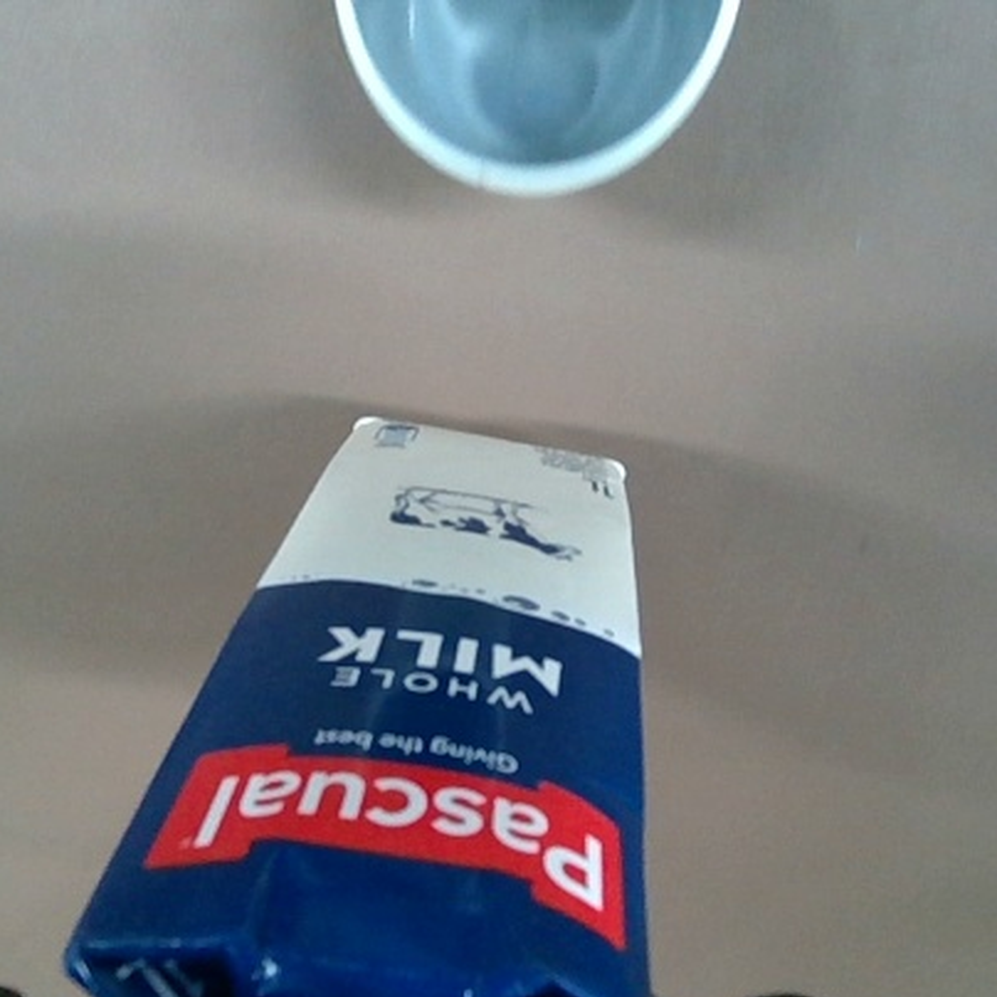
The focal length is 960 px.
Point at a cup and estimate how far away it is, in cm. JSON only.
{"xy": [526, 97], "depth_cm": 27.7}
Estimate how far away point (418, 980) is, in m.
0.09
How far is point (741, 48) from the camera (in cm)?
26.9
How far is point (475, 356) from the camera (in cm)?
31.3
